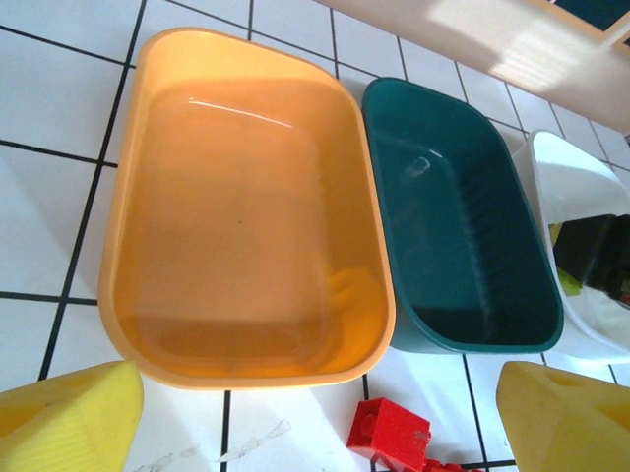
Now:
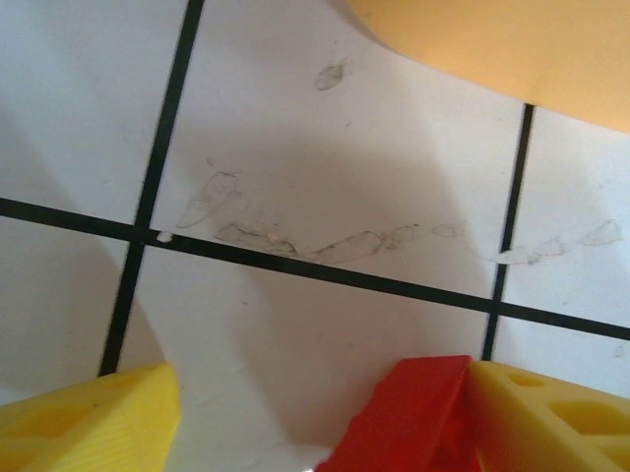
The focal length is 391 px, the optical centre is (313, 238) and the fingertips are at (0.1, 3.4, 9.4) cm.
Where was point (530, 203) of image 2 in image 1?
[235, 421]
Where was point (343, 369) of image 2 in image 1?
out of view
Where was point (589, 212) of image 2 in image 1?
[270, 418]
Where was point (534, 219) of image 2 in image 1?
[239, 431]
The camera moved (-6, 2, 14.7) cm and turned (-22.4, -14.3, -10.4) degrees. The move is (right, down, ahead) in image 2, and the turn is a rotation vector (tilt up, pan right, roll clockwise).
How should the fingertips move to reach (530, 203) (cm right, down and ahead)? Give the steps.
In image 1: (235, 421)
Lens distortion: small
With the camera's turn undone = (235, 421) rotated by (22.4, 14.3, 10.4) degrees = (322, 248)
Shift in x = 322 - 530 = -208 px
Pixels from centre = 322 - 313 = 9 px
Depth = (focal length * move right - pixels from centre * move ahead) / shift = (391 * (-6) - 9 * 14.7) / (-208) = (-2346 - 132.3) / (-208) = -2478.3 / (-208) = 11.9 cm
Right of the camera = (x - centre x) * depth / focal length = (530 - 313) * 11.9 / 391 = 6.6 cm
Down from the camera = (y - centre y) * depth / focal length = (203 - 238) * 11.9 / 391 = -1.1 cm
Offset = (right, down, depth) - fingertips = (6.6, -1.1, 11.9) - (0.1, 3.4, 9.4) = (6.5, -4.5, 2.5) cm
Between the fingers? no
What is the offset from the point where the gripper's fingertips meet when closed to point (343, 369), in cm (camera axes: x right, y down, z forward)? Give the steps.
In image 1: out of view, so can't triangulate
Depth by eye ~ 10.3 cm
Right of the camera = (x - centre x) * depth / focal length = (343 - 313) * 10.3 / 391 = 0.8 cm
Down from the camera = (y - centre y) * depth / focal length = (369 - 238) * 10.3 / 391 = 3.5 cm
Offset = (right, down, depth) - fingertips = (0.8, 3.5, 10.3) - (0.1, 3.4, 9.4) = (0.7, 0.1, 0.9) cm
Between the fingers? maybe
